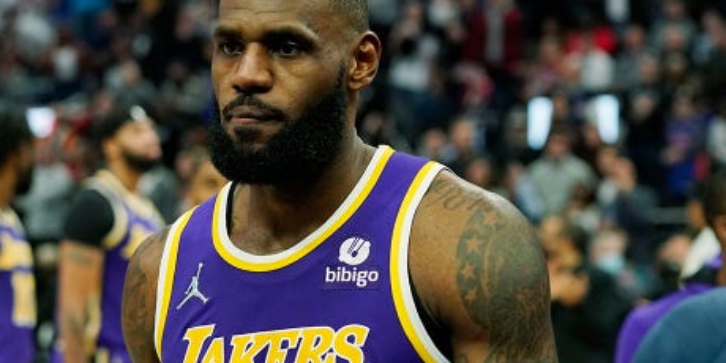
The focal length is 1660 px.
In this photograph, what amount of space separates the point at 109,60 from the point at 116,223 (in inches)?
513

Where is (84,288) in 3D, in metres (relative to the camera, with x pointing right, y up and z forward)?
(-1.25, -0.48, 7.47)

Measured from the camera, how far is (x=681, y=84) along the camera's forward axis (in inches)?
617

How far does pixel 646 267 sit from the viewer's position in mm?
13658

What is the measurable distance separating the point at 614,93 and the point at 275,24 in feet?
42.3

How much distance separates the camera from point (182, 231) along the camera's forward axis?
3894mm

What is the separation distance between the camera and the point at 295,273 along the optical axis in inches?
142

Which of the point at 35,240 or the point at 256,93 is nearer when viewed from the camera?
the point at 256,93

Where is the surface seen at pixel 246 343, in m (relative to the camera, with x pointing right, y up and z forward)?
(-0.25, -0.35, 3.57)

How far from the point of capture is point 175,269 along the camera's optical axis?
12.4 ft

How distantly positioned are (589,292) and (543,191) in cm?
589

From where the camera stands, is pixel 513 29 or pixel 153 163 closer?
pixel 153 163

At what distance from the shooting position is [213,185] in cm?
754

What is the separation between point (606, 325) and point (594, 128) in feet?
23.0

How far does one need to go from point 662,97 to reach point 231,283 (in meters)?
12.5

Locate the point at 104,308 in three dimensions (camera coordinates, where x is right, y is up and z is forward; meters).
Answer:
(-1.18, -0.58, 7.62)

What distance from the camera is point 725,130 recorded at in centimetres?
1471

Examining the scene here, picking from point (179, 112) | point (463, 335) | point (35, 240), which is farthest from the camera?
point (179, 112)

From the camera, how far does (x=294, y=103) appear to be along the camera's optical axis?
12.0 feet

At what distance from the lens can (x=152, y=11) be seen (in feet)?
67.6

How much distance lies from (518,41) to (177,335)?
1518 centimetres

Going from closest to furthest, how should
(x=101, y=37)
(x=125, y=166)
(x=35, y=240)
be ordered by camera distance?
(x=125, y=166)
(x=35, y=240)
(x=101, y=37)
